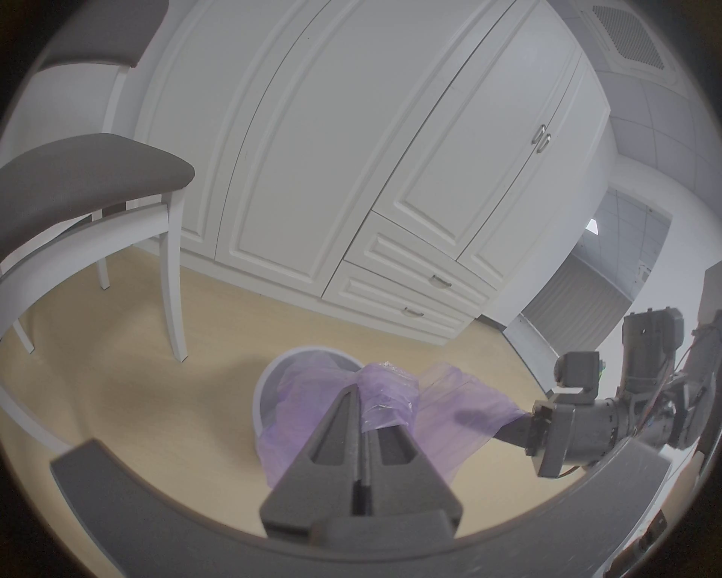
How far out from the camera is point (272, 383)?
0.250 m

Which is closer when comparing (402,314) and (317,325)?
(317,325)

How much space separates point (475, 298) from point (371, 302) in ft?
1.717

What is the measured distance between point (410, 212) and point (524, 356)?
2421 millimetres

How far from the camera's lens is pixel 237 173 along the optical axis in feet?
1.394

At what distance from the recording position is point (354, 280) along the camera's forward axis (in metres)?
0.699

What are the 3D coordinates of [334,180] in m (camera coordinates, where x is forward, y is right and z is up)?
(0.489, -0.071, 0.301)

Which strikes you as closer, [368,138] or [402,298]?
[368,138]

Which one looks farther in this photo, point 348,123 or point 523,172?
point 523,172

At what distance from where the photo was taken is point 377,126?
1.363 ft

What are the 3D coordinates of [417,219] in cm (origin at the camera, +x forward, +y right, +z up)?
(59.5, 18.5, 22.7)

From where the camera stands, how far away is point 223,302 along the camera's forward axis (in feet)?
1.854

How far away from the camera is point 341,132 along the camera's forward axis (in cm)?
41.5

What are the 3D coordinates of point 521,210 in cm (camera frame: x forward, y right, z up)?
(61.4, 65.0, 32.3)

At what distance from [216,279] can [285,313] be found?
0.290m

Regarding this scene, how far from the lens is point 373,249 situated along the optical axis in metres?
0.633

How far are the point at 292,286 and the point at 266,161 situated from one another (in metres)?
0.411

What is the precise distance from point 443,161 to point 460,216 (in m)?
0.201

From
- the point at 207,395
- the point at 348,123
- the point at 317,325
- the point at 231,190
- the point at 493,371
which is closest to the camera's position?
the point at 207,395

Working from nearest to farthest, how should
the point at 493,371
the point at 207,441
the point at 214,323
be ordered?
the point at 207,441
the point at 214,323
the point at 493,371

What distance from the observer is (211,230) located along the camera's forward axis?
501 mm

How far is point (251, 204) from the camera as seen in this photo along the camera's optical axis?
0.487 metres

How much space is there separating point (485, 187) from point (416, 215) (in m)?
0.279
